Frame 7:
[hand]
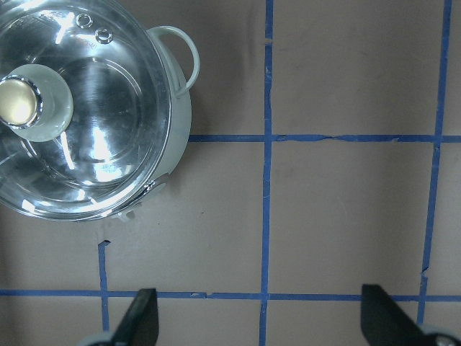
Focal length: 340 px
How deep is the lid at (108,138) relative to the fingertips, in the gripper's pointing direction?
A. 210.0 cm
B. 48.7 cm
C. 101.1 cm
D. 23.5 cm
D.
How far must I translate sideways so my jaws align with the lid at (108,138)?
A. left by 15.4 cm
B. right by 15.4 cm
A.
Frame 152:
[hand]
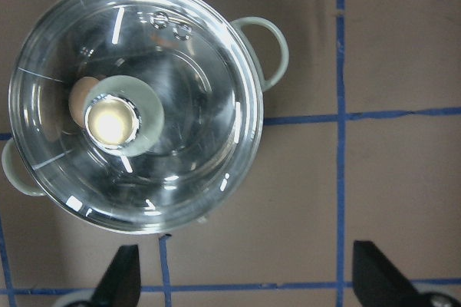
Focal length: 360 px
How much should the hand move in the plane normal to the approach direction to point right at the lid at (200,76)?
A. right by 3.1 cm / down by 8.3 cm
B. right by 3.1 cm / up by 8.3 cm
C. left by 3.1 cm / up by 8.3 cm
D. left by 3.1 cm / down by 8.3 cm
C.
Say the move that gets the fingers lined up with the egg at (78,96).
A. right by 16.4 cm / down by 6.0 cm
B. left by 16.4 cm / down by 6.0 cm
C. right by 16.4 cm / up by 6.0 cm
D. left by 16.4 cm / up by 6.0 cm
D.
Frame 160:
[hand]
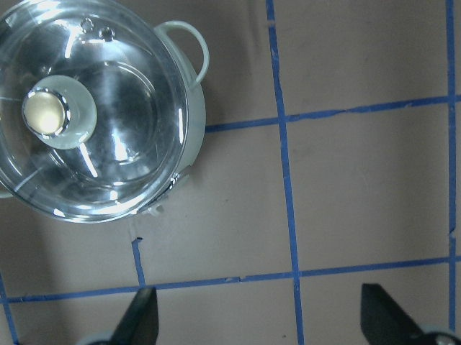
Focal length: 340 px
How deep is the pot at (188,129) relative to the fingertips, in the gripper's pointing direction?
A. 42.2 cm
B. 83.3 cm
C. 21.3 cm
C.
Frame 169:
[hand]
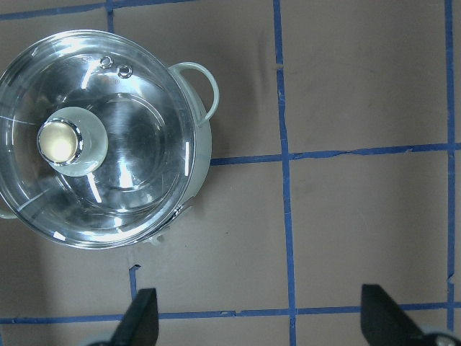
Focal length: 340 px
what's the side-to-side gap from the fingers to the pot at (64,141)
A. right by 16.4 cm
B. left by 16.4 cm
B.
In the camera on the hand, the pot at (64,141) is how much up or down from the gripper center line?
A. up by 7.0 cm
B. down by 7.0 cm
A.
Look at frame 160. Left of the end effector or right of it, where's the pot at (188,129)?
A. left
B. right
A.
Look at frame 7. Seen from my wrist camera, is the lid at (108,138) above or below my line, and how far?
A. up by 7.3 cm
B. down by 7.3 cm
A.
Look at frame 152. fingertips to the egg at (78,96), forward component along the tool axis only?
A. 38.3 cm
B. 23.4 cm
B.
